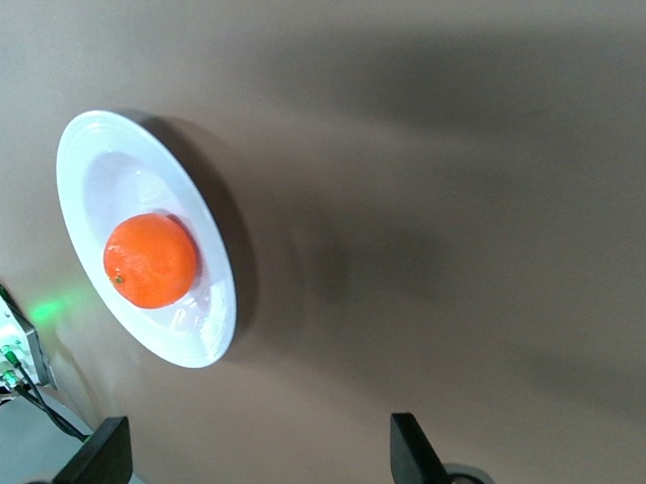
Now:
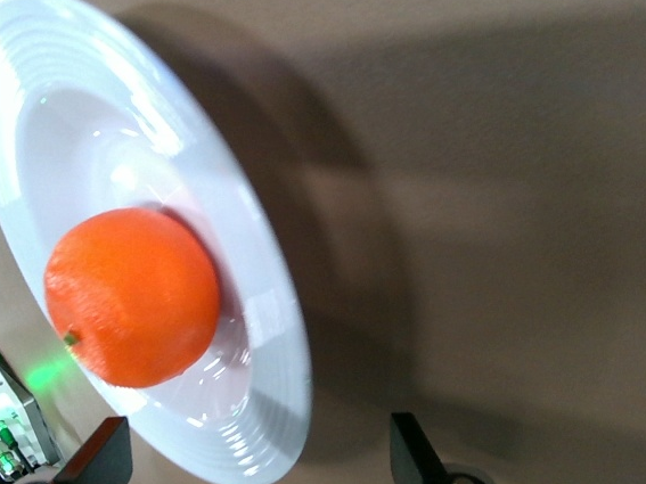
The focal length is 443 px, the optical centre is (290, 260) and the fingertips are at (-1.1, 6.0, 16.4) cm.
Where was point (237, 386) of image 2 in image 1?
[201, 312]
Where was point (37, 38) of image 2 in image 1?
[103, 130]
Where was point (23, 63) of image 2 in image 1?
[93, 140]
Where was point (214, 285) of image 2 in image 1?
[194, 259]
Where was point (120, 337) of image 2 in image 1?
[146, 282]
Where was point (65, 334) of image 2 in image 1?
[115, 277]
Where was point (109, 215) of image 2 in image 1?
[142, 218]
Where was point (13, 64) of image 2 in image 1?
[87, 140]
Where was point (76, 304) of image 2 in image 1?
[124, 263]
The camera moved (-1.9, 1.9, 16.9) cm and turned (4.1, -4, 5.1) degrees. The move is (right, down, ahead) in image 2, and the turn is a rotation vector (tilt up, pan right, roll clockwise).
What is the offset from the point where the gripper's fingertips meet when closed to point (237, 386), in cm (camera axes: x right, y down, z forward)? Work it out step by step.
Same point in image 1: (201, 312)
Lens distortion: small
Corrected for the turn = (201, 312) rotated by (-4.1, 4, -5.1) degrees = (238, 350)
Shift in y = 350 - 386 = -36 px
Pixels from centre = 350 - 260 = 90 px
Depth = (focal length * move down - pixels from centre * move ahead) / shift = (443 * 1.9 - 90 * 16.9) / (-36) = (841.7 - 1521) / (-36) = -679.3 / (-36) = 18.9 cm
Right of the camera = (x - centre x) * depth / focal length = (237 - 290) * 18.9 / 443 = -2.3 cm
Down from the camera = (y - centre y) * depth / focal length = (386 - 260) * 18.9 / 443 = 5.4 cm
From the fingertips = (right, down, depth) - fingertips = (-2.3, 5.4, 18.9) - (-1.1, 6.0, 16.4) = (-1.2, -0.6, 2.5) cm
Is that point where the fingertips would close? no
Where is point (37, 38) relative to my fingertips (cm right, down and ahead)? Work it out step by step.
Same point in image 1: (103, 130)
Lens distortion: small
Corrected for the turn = (103, 130) rotated by (-4.1, 4, -5.1) degrees = (132, 182)
Shift in y = 182 - 38 = 144 px
Pixels from centre = 182 - 260 = -78 px
Depth = (focal length * move down - pixels from centre * move ahead) / shift = (443 * 1.9 - (-78) * 16.9) / 144 = (841.7 - (-1318.2)) / 144 = 2159.9 / 144 = 15.0 cm
Right of the camera ~ -8.7 cm
Down from the camera ~ -7.6 cm
From the fingertips = (right, down, depth) - fingertips = (-8.7, -7.6, 15.0) - (-1.1, 6.0, 16.4) = (-7.6, -13.6, -1.4) cm
Is that point where the fingertips would close? no
